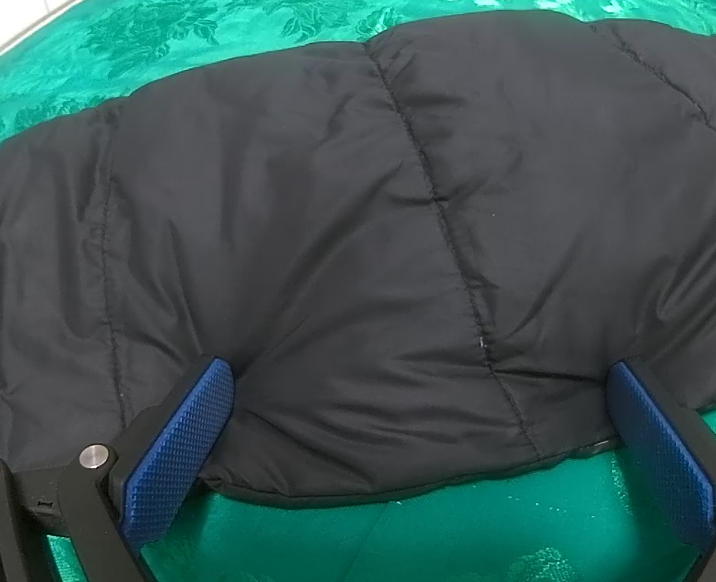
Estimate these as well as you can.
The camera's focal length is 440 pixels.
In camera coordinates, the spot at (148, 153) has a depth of 0.132 m.
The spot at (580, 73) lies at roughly 0.123 m from the camera.
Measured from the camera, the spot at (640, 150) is 0.102 m away.
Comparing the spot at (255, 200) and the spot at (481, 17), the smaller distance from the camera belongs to the spot at (255, 200).
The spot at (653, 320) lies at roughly 0.086 m from the camera.
